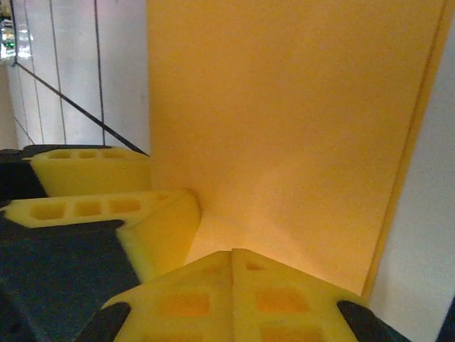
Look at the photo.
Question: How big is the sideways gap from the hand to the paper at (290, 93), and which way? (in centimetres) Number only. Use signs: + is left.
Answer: -1.6

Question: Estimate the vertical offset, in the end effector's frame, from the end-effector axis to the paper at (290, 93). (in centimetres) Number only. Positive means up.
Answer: 4.5

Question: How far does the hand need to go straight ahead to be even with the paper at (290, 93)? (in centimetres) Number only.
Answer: 1.8

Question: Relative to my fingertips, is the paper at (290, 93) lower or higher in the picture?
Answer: higher

